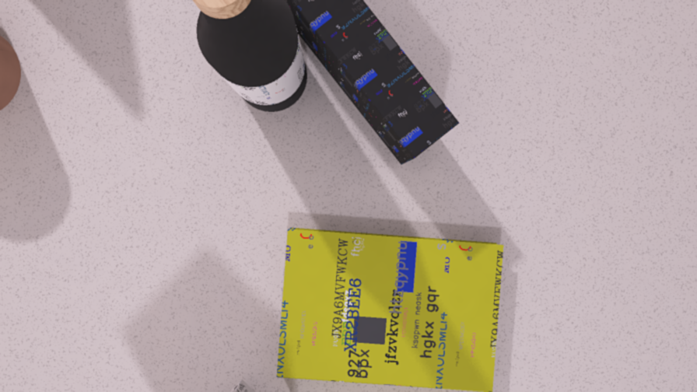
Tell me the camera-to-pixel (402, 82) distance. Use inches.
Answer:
16.3
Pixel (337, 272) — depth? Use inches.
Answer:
18.9
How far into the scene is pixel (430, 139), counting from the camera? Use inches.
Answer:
16.3
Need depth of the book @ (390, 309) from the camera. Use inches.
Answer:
18.9
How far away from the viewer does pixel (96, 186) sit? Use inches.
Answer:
19.6
